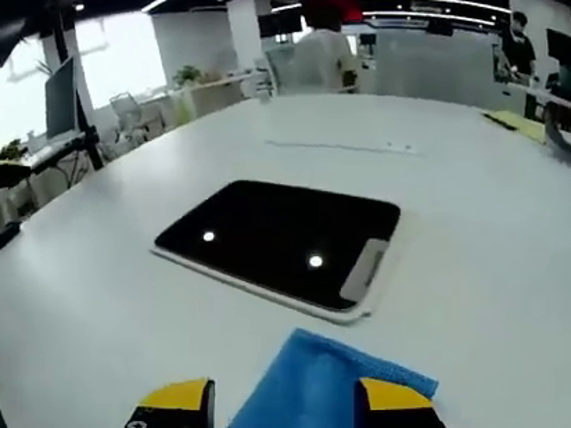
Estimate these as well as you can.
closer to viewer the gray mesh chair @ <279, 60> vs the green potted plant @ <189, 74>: gray mesh chair
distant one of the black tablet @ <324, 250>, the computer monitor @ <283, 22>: computer monitor
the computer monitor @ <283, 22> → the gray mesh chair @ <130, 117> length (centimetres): 238
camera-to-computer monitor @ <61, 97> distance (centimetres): 62
